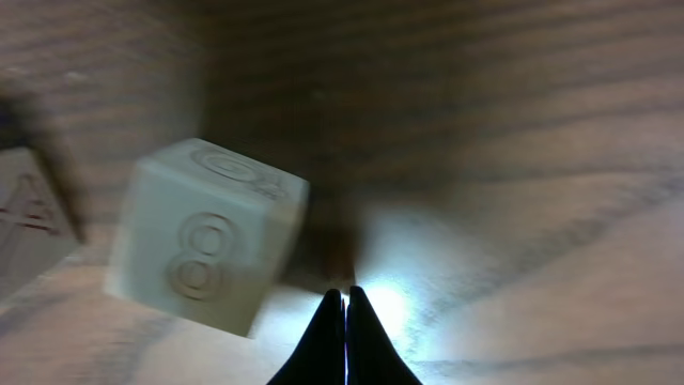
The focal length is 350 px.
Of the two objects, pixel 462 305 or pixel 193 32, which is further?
pixel 462 305

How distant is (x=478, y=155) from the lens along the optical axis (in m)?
0.092

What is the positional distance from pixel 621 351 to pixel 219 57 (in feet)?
0.494

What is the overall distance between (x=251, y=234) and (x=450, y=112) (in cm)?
5.8

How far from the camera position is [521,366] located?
0.113 m

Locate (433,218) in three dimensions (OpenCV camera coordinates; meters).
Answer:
(0.026, 0.008, 0.097)

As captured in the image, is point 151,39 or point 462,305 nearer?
point 151,39

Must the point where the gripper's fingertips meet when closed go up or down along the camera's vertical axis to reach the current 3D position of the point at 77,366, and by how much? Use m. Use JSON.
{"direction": "down", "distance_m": 0.021}

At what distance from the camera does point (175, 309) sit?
0.068 meters

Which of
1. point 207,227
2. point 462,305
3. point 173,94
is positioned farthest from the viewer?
point 462,305

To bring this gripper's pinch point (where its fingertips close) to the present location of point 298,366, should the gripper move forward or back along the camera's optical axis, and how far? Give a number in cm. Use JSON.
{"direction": "back", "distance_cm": 3.7}

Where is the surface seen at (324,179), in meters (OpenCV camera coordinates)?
(-0.004, -0.003, 0.093)

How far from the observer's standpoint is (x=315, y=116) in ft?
0.289

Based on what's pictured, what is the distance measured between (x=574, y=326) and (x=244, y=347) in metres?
0.105

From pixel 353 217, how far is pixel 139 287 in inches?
2.09

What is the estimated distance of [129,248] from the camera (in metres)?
0.065

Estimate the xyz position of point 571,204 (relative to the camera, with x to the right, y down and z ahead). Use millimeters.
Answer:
(66, 4, 97)

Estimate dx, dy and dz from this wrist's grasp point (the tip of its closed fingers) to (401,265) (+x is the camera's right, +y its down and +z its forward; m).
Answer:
(0.018, -0.013, 0.006)

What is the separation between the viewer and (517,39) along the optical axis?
0.275ft

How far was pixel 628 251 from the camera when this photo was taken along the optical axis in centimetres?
10.2

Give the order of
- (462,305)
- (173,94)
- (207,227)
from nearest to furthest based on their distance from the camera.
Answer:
(207,227) → (173,94) → (462,305)

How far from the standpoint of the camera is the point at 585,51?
0.280 ft

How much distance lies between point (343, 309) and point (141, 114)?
0.232 feet

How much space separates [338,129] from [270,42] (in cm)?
2.6

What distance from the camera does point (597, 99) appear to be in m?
0.089

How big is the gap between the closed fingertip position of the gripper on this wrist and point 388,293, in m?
0.018
